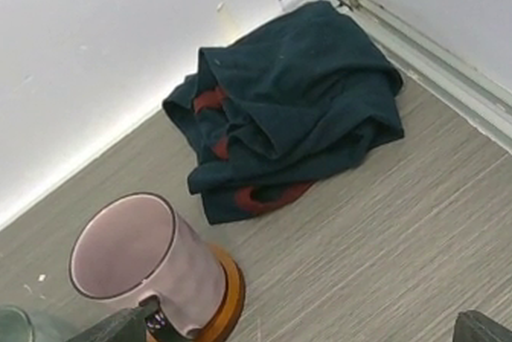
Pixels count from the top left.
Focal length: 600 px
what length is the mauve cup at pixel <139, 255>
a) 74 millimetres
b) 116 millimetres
b
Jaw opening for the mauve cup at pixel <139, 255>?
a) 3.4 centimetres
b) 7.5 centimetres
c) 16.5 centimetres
b
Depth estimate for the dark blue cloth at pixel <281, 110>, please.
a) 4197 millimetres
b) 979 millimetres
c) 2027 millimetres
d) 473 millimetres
d
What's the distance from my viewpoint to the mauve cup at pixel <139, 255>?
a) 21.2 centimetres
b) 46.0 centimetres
b
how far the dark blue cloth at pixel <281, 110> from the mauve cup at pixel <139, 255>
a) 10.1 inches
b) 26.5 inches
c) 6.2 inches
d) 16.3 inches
c
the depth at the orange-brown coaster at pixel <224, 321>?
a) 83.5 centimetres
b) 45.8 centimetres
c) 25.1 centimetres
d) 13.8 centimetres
b
